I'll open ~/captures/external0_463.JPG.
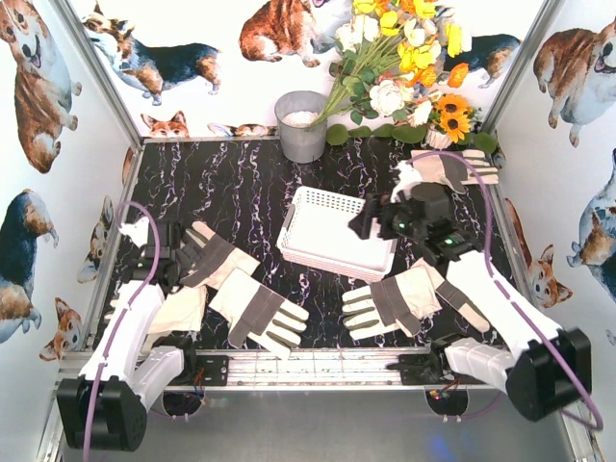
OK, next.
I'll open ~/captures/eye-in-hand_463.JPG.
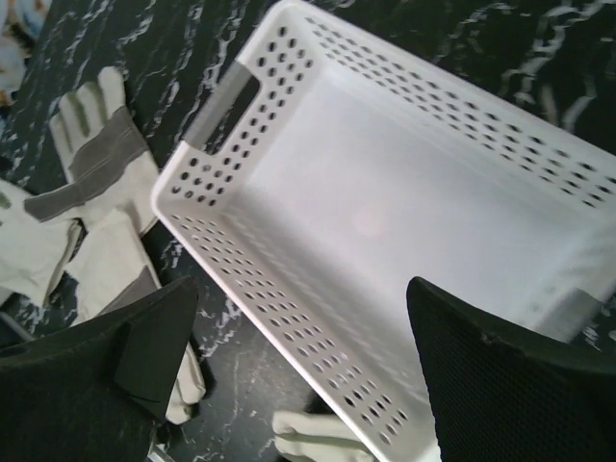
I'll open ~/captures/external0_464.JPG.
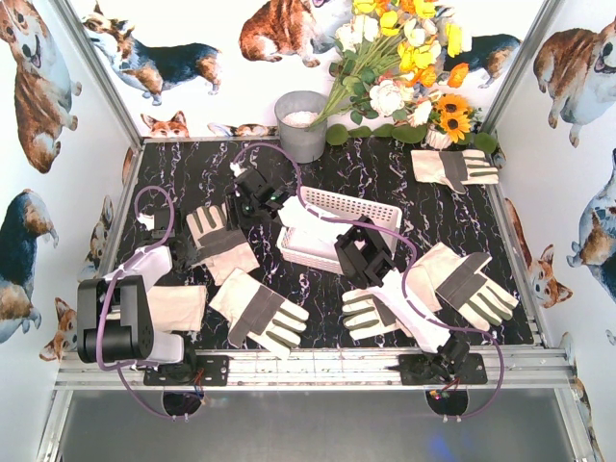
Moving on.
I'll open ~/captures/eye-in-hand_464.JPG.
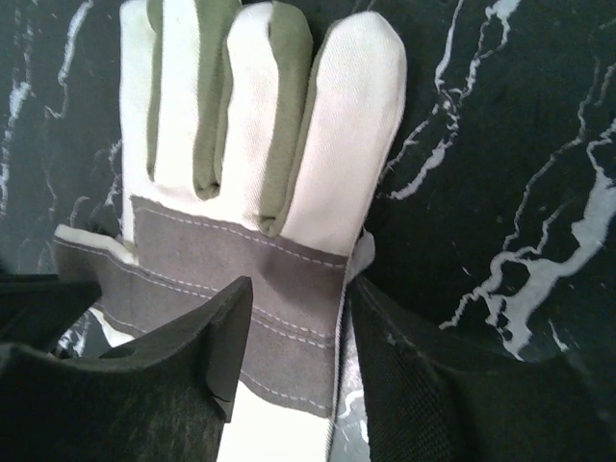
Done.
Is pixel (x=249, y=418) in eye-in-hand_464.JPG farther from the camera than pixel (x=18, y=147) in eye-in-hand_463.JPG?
No
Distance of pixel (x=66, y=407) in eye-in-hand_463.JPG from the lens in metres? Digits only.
0.068
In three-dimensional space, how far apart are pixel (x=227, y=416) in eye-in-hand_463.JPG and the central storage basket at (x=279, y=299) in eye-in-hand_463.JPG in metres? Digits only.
0.139
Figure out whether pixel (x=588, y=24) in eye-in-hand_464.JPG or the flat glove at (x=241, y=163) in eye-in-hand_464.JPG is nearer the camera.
pixel (x=588, y=24) in eye-in-hand_464.JPG
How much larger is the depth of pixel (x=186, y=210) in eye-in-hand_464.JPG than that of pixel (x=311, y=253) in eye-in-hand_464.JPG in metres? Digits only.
0.032
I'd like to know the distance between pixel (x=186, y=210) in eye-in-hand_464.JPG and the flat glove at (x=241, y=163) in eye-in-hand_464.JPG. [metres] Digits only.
0.044
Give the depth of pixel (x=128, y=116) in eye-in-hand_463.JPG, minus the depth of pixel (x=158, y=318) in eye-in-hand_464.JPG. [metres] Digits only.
0.253
